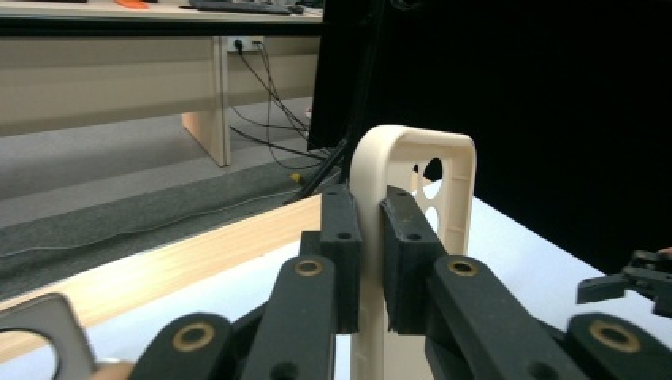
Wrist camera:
- Tell me how far into the scene pixel 641,230 sits, measured from the camera. [metres]
- 0.9 meters
- Tell me how far into the scene pixel 217,43 sits, measured from the camera. [metres]
- 1.4 meters
- Tell me how far into the scene pixel 301,40 sits, measured from the camera. [metres]
- 1.7 meters
- Tell me how far into the scene pixel 305,195 sits, measured from the camera. [metres]
- 1.6 meters
- Tell me how far into the scene pixel 113,75 sits, measured from the camera. [metres]
- 1.3 meters
- Tell me how far into the scene pixel 34,244 sits, measured from the camera. [metres]
- 1.2 meters
- Not the pixel distance, the real one: how far is pixel 305,195 from pixel 301,40, in metres?
- 0.8 meters
- What's the length of the vector from pixel 113,75 to pixel 34,244, in metres?
- 0.7 meters
